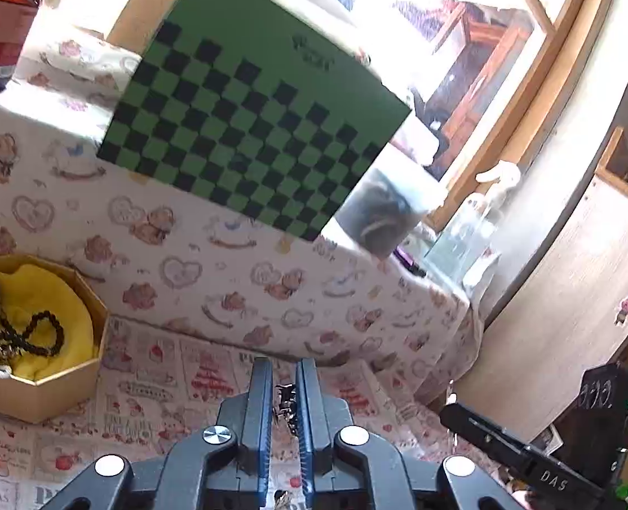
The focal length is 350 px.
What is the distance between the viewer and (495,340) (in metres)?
0.511

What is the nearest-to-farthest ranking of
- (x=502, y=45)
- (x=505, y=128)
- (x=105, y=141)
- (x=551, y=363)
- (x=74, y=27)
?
(x=105, y=141) → (x=74, y=27) → (x=551, y=363) → (x=505, y=128) → (x=502, y=45)

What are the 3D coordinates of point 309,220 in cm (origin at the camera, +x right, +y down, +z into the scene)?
(-0.3, -2.6, 26.2)

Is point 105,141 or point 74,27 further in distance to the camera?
point 74,27

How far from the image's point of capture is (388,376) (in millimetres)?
450

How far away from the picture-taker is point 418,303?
1.382 feet

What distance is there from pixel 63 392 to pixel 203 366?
0.476ft

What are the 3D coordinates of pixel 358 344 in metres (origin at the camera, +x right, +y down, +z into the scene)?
(0.057, 0.112, 0.426)

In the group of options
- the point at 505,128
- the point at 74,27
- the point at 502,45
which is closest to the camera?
the point at 74,27

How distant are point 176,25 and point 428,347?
0.497 metres

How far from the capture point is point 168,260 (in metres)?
0.263

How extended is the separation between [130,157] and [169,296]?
0.458ft

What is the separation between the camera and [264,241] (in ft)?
0.929

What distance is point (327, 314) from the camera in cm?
36.6

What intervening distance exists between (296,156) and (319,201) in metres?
0.042

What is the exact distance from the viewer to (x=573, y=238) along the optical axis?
1.474ft

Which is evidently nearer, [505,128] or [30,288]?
[30,288]

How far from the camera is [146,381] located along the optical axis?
23.5 centimetres

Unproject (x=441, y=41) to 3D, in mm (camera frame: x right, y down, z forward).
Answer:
(440, -713, 941)

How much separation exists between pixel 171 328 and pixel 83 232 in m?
0.129

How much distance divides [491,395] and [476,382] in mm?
38

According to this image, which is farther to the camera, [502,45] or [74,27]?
[502,45]

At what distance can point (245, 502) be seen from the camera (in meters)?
0.061
